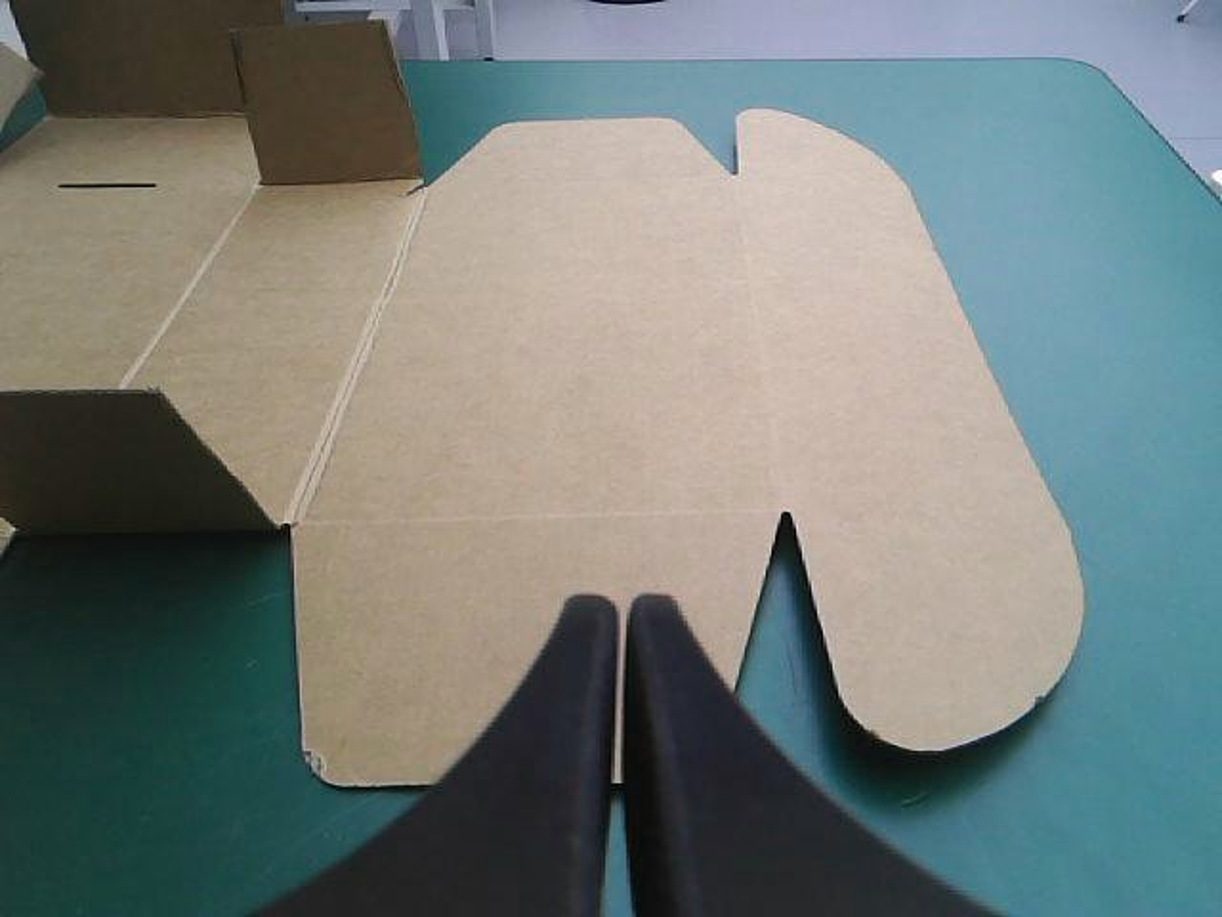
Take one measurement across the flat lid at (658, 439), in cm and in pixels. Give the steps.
True size ~ 28.1 cm
Edge pixels: (330, 461), (1010, 417)
Size in pixels = sqrt((1010 - 330)**2 + (461 - 417)**2) = 681 px
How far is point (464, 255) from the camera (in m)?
0.502
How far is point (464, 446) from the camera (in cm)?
38.5
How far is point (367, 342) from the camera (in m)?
0.441
